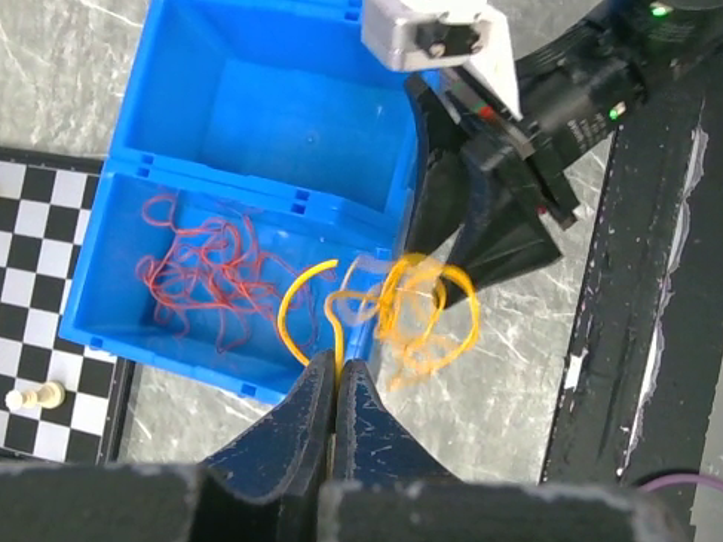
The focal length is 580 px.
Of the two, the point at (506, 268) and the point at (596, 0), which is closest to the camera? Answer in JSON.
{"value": "point at (506, 268)"}
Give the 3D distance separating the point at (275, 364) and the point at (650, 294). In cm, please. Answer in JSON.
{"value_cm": 33.6}
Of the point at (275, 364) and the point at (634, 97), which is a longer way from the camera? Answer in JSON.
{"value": "point at (275, 364)"}
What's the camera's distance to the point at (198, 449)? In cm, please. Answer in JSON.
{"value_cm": 55.0}
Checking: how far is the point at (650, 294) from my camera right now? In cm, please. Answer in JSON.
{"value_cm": 48.5}
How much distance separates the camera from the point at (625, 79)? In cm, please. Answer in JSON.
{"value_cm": 28.6}
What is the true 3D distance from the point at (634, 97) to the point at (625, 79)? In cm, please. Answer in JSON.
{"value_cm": 1.2}
